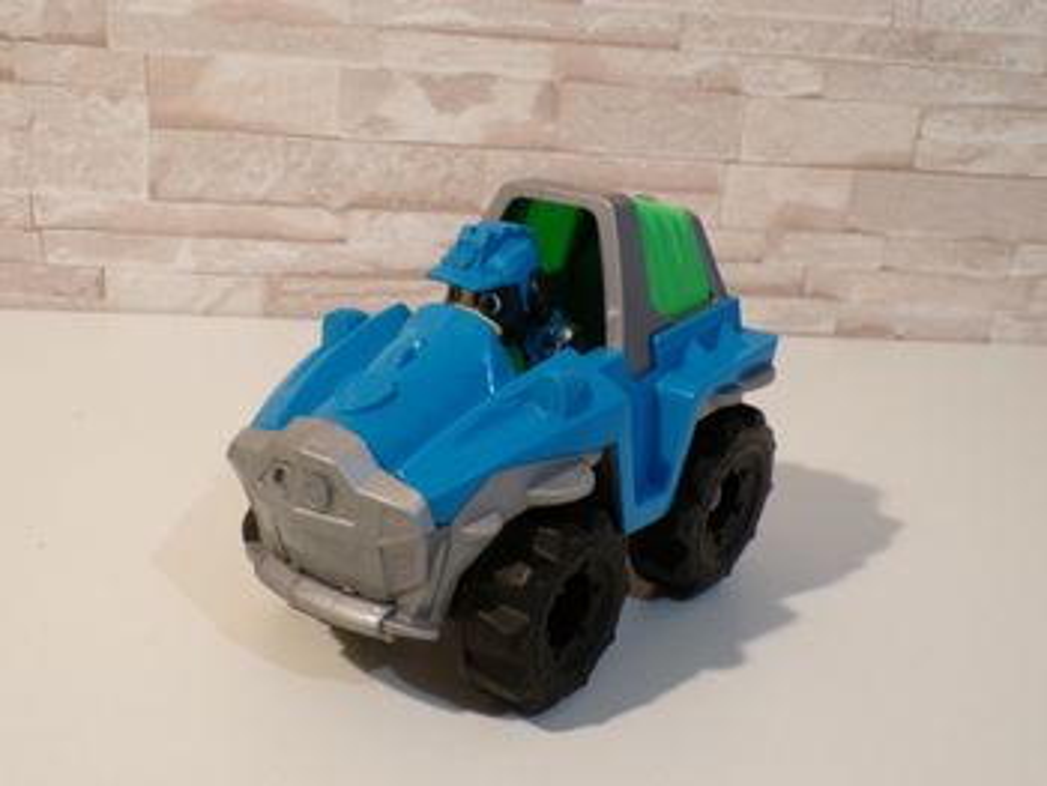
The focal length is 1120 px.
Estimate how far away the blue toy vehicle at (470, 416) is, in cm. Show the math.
Edges: (260, 581), (708, 237)
Real span ≈ 18.1 cm
Apparent span = √((708 − 260)² + (581 − 237)²) = 565 px
Depth = focal length × real span ÷ apparent span = 1120 × 18.1 ÷ 565 = 35.9 cm
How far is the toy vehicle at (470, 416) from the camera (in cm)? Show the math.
Edges: (254, 573), (706, 231)
Real span ≈ 18.2 cm
Apparent span = √((706 − 254)² + (573 − 231)²) = 567 px
Depth = focal length × real span ÷ apparent span = 1120 × 18.2 ÷ 567 = 36.0 cm
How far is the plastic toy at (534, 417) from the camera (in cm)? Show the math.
Edges: (261, 583), (714, 254)
Real span ≈ 18.0 cm
Apparent span = √((714 − 261)² + (583 − 254)²) = 560 px
Depth = focal length × real span ÷ apparent span = 1120 × 18.0 ÷ 560 = 36.0 cm
